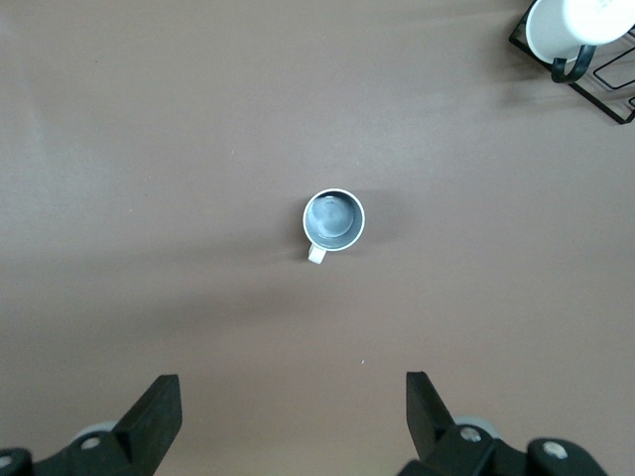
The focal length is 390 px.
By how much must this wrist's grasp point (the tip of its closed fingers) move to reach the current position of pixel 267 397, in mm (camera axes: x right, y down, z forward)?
(-79, 210, 492)

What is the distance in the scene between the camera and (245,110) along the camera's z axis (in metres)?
0.590

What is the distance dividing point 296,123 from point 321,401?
0.463 metres

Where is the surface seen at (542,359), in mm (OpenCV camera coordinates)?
(377, 204, 646)

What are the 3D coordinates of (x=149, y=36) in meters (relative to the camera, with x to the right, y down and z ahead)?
(-0.258, -0.308, 0.575)

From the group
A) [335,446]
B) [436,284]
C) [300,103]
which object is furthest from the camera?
[335,446]

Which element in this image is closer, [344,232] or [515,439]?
[344,232]

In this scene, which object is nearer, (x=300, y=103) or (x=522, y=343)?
(x=300, y=103)

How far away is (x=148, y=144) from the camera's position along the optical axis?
597mm

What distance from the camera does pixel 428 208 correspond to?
0.611 m

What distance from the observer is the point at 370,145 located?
0.597 meters

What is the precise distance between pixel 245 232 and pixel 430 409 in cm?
52.4

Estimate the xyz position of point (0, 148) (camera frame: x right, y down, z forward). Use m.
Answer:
(-0.502, -0.144, 0.598)

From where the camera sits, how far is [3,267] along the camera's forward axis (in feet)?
2.047

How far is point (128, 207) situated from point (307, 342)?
0.363 meters

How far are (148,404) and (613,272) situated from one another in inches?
28.92

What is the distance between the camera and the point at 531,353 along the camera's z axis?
64.4cm

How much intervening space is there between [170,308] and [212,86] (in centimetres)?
36.2

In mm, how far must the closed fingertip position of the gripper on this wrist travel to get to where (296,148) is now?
480

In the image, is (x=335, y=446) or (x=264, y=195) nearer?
(x=264, y=195)

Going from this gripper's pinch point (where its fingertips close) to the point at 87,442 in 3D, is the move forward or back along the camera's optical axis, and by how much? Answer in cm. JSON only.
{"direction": "back", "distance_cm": 6.1}

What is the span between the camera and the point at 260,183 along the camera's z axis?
606mm

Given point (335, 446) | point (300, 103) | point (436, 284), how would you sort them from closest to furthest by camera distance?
point (300, 103) < point (436, 284) < point (335, 446)

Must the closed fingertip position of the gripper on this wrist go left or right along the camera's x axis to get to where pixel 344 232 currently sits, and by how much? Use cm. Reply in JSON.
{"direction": "right", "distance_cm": 5.0}

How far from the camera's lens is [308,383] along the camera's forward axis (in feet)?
2.138

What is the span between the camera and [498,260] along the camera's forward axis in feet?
2.041

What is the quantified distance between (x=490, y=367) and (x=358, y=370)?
22.4 centimetres
